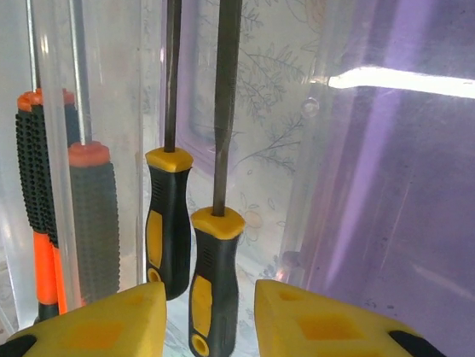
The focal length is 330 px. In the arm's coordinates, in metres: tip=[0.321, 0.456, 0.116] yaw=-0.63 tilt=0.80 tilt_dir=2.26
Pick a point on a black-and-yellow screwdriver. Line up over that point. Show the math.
Black-and-yellow screwdriver: pixel (170, 163)
Going straight down, the gripper lands at: (349, 206)
Offset right in the picture ≈ -0.028 m
Offset up in the picture ≈ 0.032 m
Picture right, in the arm's axes = (cos(yaw), sin(yaw)) = (cos(-0.63), sin(-0.63)) = (0.808, -0.589)
Picture up, in the arm's axes = (-sin(yaw), cos(yaw)) = (0.589, 0.808)
Move = offset right × picture right + offset up × picture up = -0.028 × (0.808, -0.589) + 0.032 × (0.589, 0.808) = (-0.004, 0.042) m
Goal = tip + move = (0.321, 0.456) + (-0.004, 0.042) = (0.317, 0.498) m
Length of the move = √((-0.004)² + 0.042²) = 0.042 m
Lined up to begin with (within 0.02 m)? 0.042 ≥ 0.02, so no
